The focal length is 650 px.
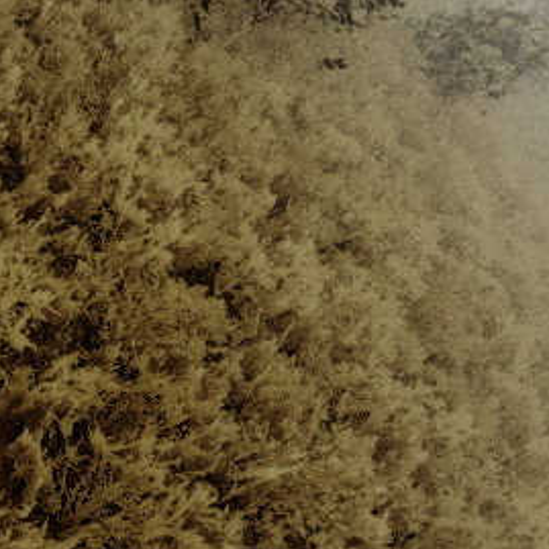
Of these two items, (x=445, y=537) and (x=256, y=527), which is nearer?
(x=256, y=527)

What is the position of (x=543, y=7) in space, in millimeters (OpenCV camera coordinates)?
(7085, -7282, 18318)

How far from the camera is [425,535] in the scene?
16.2ft

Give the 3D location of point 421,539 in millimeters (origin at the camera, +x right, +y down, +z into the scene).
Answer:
(881, 1662, 4897)

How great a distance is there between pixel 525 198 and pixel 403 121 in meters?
3.08

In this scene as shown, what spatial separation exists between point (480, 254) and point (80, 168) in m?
5.58

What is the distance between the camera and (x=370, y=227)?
6253mm

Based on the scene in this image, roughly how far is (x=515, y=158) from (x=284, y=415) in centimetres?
990

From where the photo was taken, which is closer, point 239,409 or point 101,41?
point 239,409

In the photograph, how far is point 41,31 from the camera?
474 cm

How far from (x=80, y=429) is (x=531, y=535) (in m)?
3.64

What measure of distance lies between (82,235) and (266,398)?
155 centimetres

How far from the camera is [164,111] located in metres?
5.11

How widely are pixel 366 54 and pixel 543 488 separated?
563cm

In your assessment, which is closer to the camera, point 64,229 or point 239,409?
point 64,229

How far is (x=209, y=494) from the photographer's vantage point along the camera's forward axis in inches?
151

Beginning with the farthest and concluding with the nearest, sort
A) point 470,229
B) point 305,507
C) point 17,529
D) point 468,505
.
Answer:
point 470,229 > point 468,505 > point 305,507 > point 17,529

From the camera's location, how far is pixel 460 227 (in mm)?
8487

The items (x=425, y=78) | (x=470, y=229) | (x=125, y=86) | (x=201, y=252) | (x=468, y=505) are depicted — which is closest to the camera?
(x=201, y=252)

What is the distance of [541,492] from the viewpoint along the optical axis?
6.18m

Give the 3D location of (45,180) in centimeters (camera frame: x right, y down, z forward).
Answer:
(-138, -56, 375)

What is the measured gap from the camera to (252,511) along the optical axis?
12.4 feet

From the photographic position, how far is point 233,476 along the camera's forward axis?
13.2 feet
